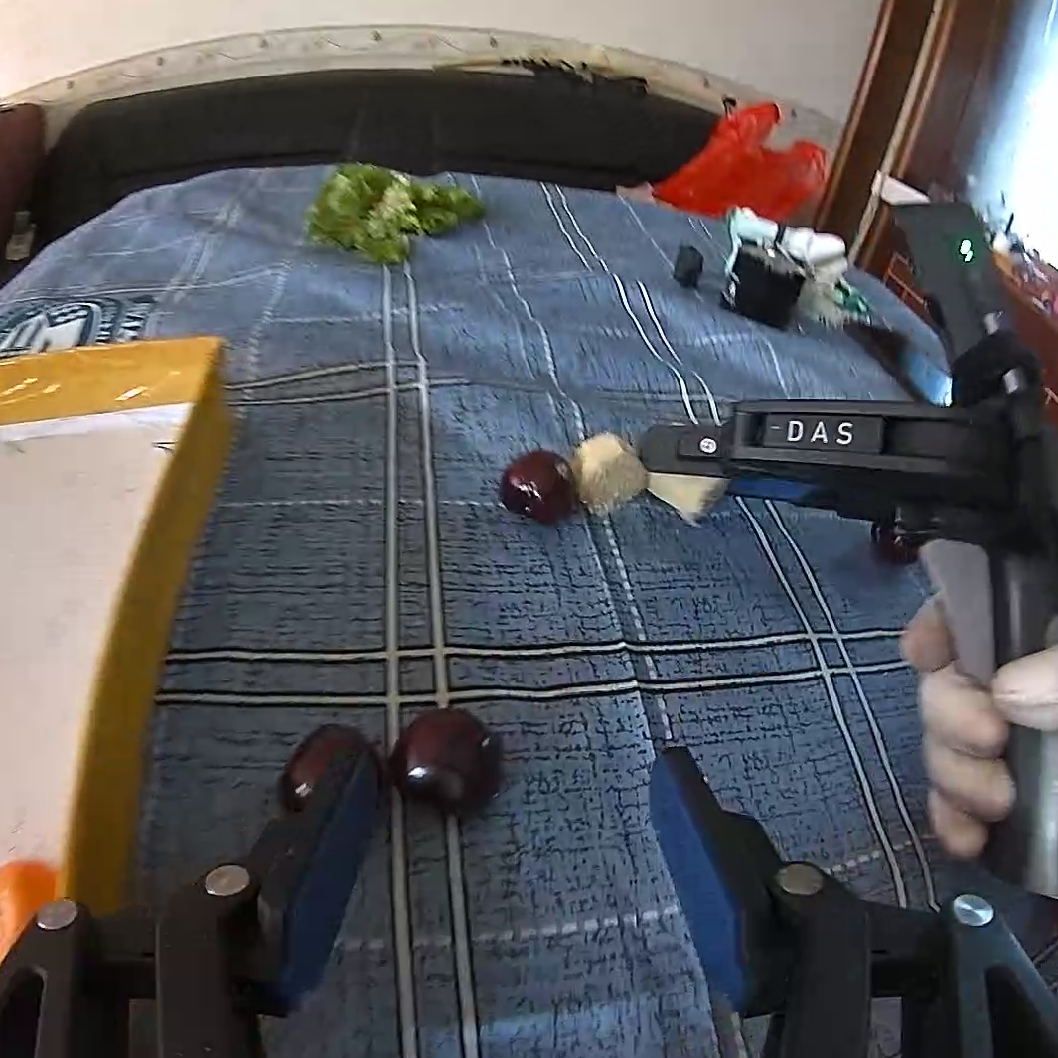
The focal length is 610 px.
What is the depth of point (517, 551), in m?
0.223
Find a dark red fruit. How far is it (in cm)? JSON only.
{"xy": [447, 758], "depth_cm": 15.1}
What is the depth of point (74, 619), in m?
0.170
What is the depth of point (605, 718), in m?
0.184
